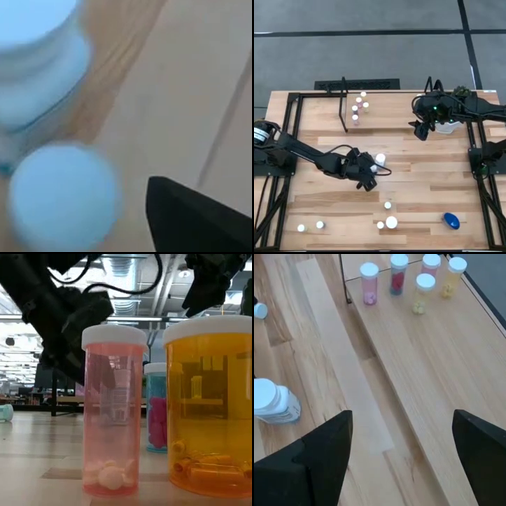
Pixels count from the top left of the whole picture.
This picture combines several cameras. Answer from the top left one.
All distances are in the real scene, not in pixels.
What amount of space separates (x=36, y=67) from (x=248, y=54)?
134 mm

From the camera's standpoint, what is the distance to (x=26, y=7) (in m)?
0.086

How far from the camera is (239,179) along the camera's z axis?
0.183 meters

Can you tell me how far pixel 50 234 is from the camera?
0.308ft

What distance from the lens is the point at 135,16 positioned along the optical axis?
0.197 metres

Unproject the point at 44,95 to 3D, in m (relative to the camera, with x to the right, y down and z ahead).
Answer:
(-0.021, -0.008, 0.105)

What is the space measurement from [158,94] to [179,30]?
1.38 inches

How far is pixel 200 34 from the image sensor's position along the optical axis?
0.203m

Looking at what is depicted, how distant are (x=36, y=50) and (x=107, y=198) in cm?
3.8

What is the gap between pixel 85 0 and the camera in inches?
7.60

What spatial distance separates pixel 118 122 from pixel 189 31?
0.190 feet

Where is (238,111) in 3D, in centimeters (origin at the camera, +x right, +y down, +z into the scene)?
(4.6, -0.6, 19.4)

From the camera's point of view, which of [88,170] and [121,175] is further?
[121,175]

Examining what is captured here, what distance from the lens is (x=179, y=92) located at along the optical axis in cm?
19.0

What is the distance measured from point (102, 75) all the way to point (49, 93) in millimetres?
78

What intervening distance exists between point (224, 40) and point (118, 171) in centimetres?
8.2

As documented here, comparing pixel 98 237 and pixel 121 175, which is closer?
pixel 98 237

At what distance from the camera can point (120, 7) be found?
19.7 centimetres

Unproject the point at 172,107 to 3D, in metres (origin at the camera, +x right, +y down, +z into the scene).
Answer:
(0.018, -0.008, 0.186)

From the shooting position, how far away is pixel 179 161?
0.178m

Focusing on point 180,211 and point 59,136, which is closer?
point 180,211
